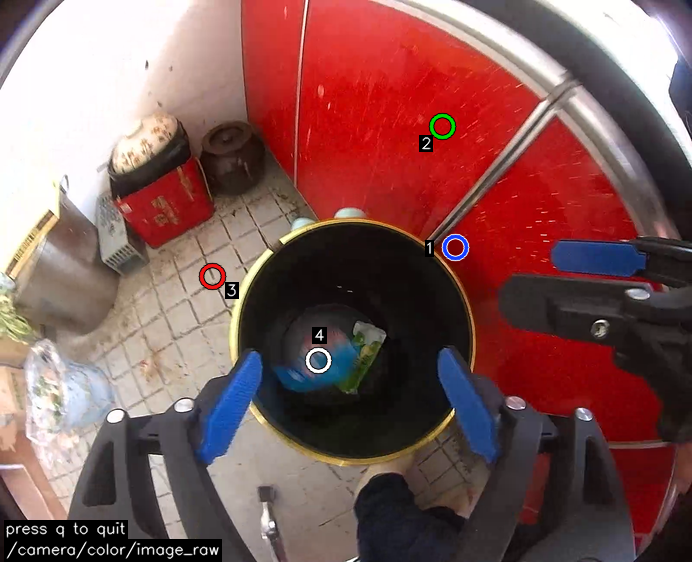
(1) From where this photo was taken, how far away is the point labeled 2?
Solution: 22.9 centimeters
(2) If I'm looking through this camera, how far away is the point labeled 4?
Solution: 38.6 centimeters
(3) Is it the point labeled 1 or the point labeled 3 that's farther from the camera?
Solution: The point labeled 3
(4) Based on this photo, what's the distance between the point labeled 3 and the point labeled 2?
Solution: 72.6 centimeters
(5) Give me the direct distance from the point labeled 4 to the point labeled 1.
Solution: 25.2 centimeters
